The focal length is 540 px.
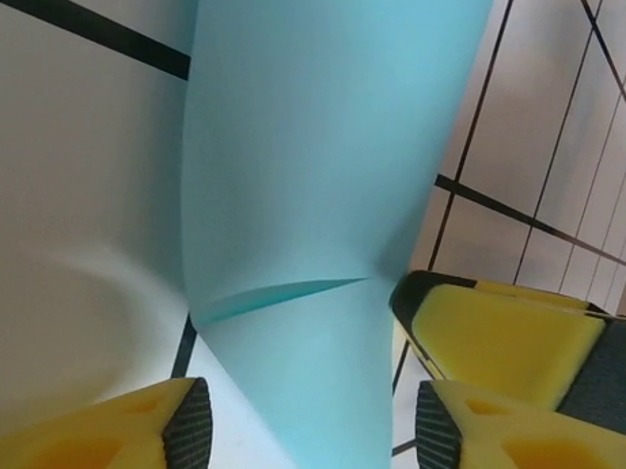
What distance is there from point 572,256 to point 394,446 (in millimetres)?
210

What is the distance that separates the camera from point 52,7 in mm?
70

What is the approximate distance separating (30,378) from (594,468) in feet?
0.27

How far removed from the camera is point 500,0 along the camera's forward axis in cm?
17.2

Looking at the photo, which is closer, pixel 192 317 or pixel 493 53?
pixel 192 317

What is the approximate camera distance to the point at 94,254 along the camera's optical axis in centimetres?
8.6

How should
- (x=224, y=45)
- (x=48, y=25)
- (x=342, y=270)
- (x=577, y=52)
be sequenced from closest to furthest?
1. (x=48, y=25)
2. (x=224, y=45)
3. (x=342, y=270)
4. (x=577, y=52)

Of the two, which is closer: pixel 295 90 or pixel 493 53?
pixel 295 90

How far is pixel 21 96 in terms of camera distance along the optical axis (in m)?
0.07

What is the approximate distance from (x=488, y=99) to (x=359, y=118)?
7.9cm

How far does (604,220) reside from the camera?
403 mm

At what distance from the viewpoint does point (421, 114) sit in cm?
14.9

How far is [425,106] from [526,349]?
0.07m

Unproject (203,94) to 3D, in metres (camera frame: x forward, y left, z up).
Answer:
(0.092, 0.019, 0.024)

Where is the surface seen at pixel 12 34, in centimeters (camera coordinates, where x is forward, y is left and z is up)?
(6.8, 3.9, 2.6)

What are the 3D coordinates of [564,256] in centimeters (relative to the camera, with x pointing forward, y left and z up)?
(33.1, -15.4, -1.4)

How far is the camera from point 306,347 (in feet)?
0.45

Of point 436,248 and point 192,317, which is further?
point 436,248

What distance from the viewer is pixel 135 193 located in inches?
3.49

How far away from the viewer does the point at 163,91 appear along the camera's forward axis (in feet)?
0.28

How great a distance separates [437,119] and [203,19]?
8.8 cm

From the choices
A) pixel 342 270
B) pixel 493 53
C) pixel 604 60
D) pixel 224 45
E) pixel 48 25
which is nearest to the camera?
pixel 48 25

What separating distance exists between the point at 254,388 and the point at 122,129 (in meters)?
0.07
